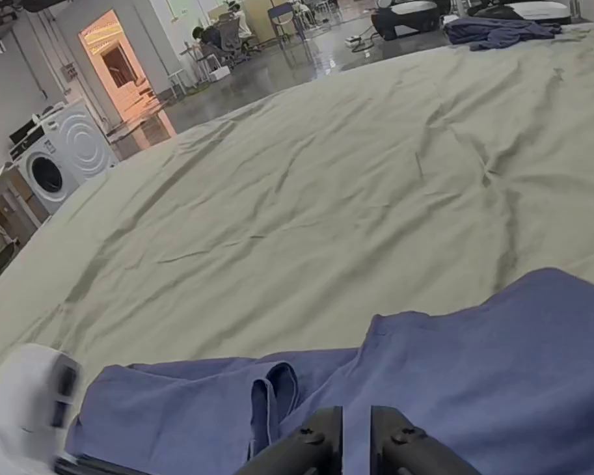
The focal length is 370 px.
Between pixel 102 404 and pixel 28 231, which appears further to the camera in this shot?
pixel 28 231

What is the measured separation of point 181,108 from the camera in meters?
5.330

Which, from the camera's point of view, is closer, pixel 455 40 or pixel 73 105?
pixel 455 40

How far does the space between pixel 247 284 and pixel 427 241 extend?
0.594ft

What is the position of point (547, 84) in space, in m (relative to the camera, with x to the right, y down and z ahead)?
(0.399, -0.262, 0.480)

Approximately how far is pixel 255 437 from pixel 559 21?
2729 mm

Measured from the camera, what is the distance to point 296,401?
0.746 feet

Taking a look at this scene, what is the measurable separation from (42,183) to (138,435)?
3313mm

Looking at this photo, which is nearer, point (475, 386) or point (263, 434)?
point (475, 386)

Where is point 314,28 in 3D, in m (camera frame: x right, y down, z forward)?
(0.205, -3.762, 6.046)

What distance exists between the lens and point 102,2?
5815 mm

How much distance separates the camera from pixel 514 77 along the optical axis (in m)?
0.550

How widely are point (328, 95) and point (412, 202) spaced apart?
1.832 feet

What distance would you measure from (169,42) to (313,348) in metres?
7.515

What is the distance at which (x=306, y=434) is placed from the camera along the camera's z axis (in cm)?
8.2

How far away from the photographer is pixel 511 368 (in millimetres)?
171

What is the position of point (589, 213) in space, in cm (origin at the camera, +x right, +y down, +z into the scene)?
(25.6, -2.6, 25.7)

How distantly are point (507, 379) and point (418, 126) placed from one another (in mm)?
427

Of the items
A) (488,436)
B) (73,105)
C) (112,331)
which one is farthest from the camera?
(73,105)

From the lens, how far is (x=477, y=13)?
1.998 meters

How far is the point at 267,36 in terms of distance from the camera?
21.257 ft

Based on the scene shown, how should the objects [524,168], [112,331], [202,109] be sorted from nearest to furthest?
1. [524,168]
2. [112,331]
3. [202,109]

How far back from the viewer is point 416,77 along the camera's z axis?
727 mm
